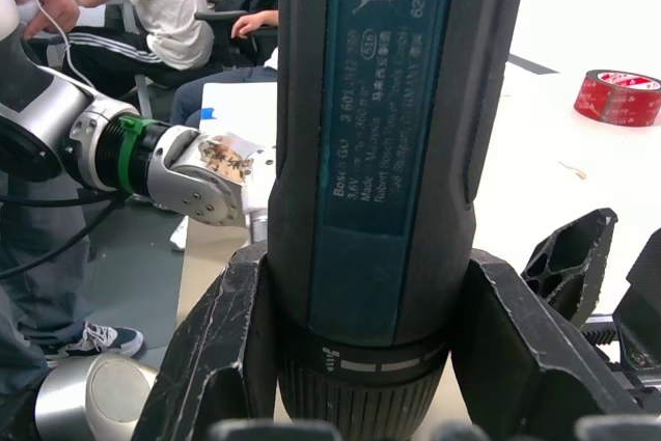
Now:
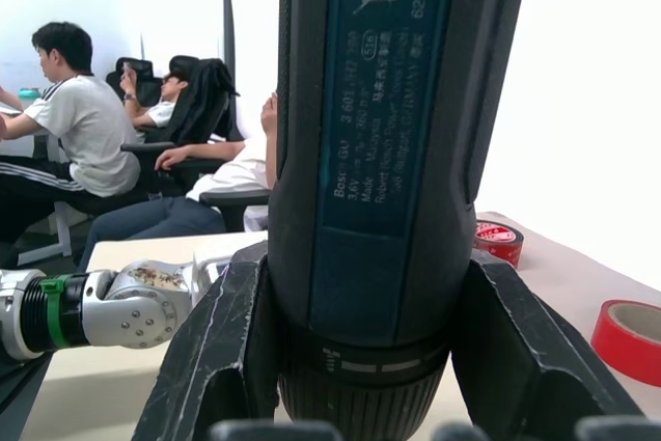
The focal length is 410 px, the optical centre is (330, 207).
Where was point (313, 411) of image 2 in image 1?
on the gripper
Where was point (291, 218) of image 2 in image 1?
on the gripper
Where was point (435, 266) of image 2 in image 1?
on the gripper
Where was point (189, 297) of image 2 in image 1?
hidden
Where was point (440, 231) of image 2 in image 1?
on the gripper
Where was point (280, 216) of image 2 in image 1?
on the gripper
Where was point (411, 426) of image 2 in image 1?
on the gripper
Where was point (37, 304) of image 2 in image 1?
moved
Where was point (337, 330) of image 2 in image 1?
on the gripper
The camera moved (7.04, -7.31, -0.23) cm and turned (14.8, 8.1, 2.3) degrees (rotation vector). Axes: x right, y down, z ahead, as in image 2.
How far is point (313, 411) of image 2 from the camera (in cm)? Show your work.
Match in image 1: it moves with the camera, so can't triangulate
Depth ≈ 7.9 cm
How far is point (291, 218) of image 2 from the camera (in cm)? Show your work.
Match in image 1: it moves with the camera, so can't triangulate
Depth ≈ 6.5 cm
